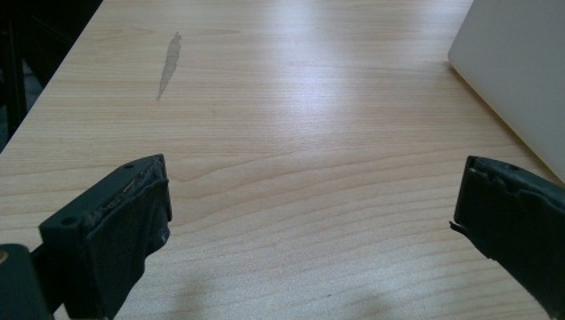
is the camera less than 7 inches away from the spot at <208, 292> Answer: Yes
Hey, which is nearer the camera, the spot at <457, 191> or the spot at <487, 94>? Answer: The spot at <457, 191>
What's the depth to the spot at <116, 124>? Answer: 6.5 inches
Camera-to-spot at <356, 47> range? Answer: 9.9 inches
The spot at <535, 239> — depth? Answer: 2.6 inches
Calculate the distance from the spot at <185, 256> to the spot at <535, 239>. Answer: 4.4 inches
